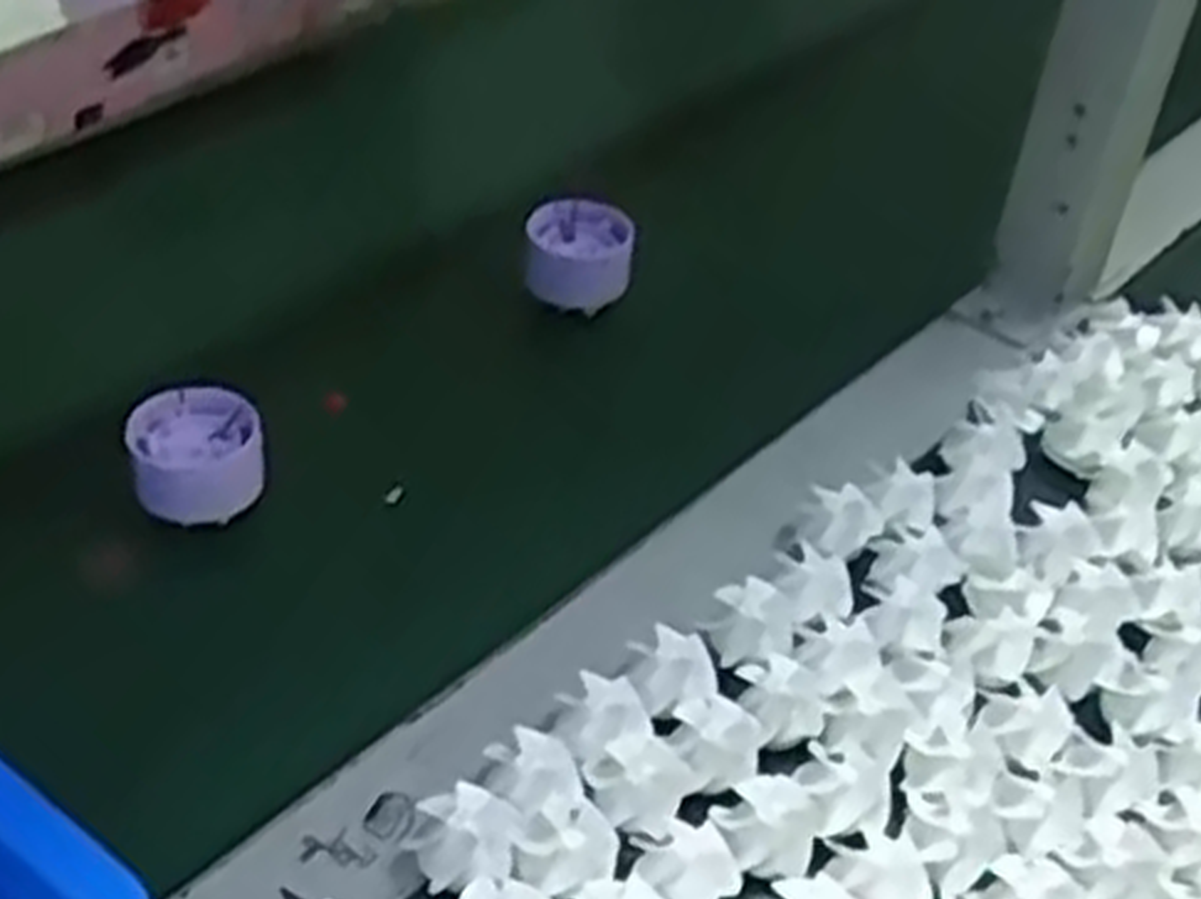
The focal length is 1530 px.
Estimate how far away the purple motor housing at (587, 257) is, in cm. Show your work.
Opposite edges: (587, 198), (587, 316)
Real size ≈ 5.3 cm
Size in the image = 316 - 198 = 118 px
Distance = focal length * real size / size in the image = 1530 * 5.3 / 118 = 68.7 cm
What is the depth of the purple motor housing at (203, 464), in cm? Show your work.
Opposite edges: (125, 444), (265, 444)
Real size ≈ 5.2 cm
Size in the image = 265 - 125 = 140 px
Distance = focal length * real size / size in the image = 1530 * 5.2 / 140 = 56.8 cm
